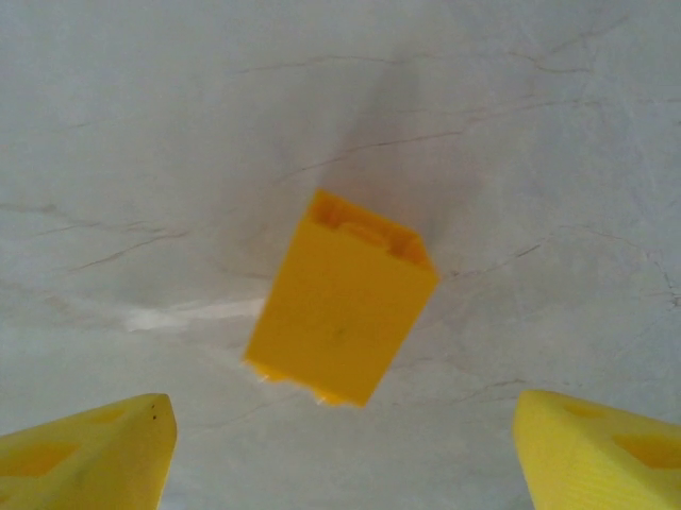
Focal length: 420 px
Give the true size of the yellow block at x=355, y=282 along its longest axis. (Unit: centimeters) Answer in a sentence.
It's about 4.8 centimeters long.
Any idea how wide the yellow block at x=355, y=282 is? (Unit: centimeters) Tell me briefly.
Looks like 3.1 centimeters.
